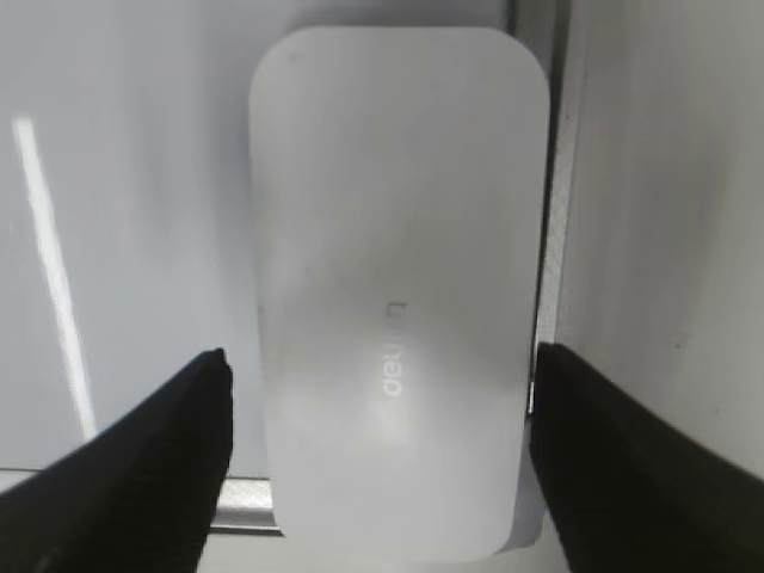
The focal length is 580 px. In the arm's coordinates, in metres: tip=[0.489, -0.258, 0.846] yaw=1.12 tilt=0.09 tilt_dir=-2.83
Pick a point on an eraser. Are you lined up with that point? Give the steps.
Eraser: pixel (400, 288)
Where the gripper would land: (380, 360)
Offset right in the image ~ 0.004 m
Offset up in the image ~ 0.016 m
Image right, in the arm's axes = (cos(yaw), sin(yaw)) = (cos(1.12), sin(1.12)) = (0.436, 0.900)
Image up, in the arm's axes = (-sin(yaw), cos(yaw)) = (-0.900, 0.436)
Move = offset right * image right + offset up * image up = 0.004 * (0.436, 0.900) + 0.016 * (-0.900, 0.436) = (-0.013, 0.011) m
New position = tip + move = (0.489, -0.258) + (-0.013, 0.011) = (0.476, -0.247) m
Length of the move = sqrt((-0.013)**2 + 0.011**2) = 0.017 m
Lined up (within 0.02 m)? 0.017 < 0.02, so yes
